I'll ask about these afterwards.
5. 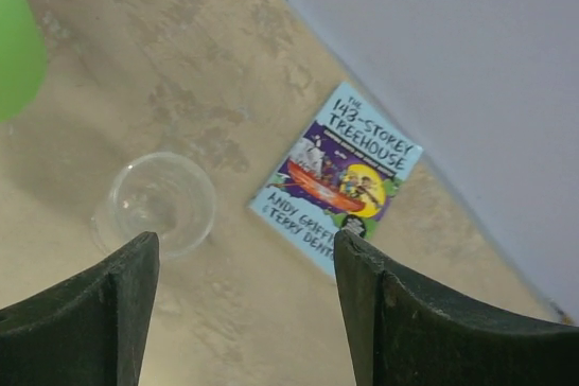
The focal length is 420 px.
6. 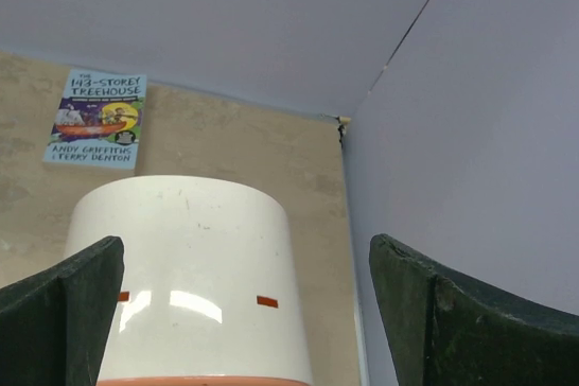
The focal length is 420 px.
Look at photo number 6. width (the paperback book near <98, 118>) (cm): 12.9
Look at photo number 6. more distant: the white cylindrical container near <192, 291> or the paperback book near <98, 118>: paperback book
